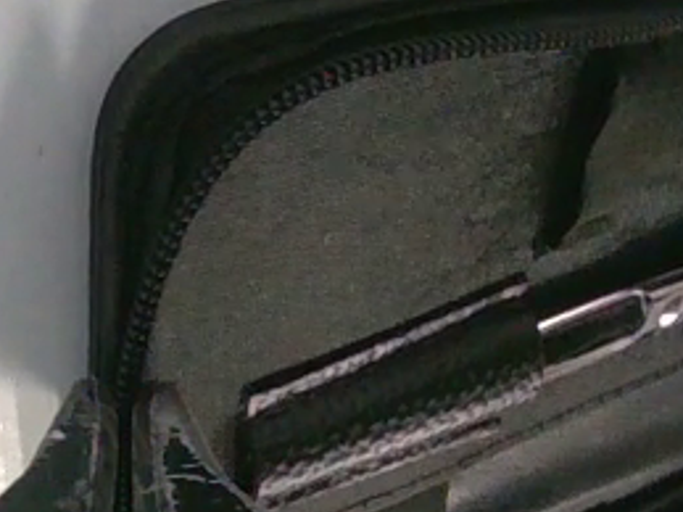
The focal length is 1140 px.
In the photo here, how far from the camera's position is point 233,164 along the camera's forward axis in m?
0.139

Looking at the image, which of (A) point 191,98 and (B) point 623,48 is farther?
(B) point 623,48

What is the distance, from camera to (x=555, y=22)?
0.155 m

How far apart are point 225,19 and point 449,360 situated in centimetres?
6.9

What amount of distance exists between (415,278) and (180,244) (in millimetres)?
41

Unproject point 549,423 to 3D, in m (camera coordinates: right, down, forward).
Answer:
(0.035, 0.029, 0.205)

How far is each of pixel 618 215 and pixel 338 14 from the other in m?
0.068

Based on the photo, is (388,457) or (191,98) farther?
(388,457)

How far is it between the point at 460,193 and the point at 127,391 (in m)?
0.056

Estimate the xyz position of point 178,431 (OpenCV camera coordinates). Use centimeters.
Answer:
(-1.7, 1.8, 11.8)

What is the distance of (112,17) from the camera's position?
5.05 inches

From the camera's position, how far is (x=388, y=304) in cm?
16.7

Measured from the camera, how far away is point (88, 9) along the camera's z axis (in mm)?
126

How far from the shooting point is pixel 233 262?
14.6cm

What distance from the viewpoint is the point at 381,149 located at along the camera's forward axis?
15.2 cm

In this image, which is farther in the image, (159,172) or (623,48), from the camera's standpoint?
(623,48)

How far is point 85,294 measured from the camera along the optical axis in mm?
144

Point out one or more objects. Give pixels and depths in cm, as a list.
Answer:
- black pouch [494, 157]: 16.4 cm
